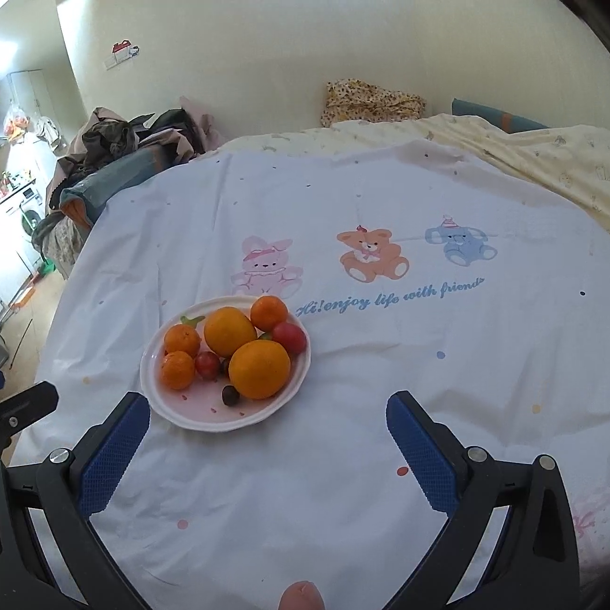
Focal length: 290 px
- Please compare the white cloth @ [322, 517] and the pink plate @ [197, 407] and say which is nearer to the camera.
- The white cloth
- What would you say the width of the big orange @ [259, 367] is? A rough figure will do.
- 6 cm
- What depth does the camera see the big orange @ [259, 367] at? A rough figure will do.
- 27 cm
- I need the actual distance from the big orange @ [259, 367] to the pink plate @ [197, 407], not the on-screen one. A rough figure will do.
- 9 cm
